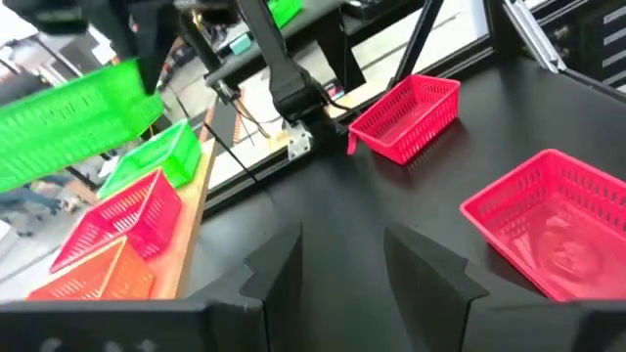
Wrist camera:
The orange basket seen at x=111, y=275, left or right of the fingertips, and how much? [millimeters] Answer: Left 205 mm
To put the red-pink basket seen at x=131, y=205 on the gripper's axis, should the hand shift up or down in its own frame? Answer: Down
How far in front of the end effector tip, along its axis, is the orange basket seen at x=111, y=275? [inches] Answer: 6.0 in
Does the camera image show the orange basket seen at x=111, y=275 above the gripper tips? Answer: Nope
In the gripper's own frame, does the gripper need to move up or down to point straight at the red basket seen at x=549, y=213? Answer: Down
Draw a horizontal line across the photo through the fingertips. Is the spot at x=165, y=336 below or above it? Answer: Below
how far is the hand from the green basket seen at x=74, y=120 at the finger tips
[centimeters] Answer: 25.5 cm
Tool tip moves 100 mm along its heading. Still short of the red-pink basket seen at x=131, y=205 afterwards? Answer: Yep
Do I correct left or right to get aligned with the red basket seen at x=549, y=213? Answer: Right
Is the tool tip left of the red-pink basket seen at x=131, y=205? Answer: Nope
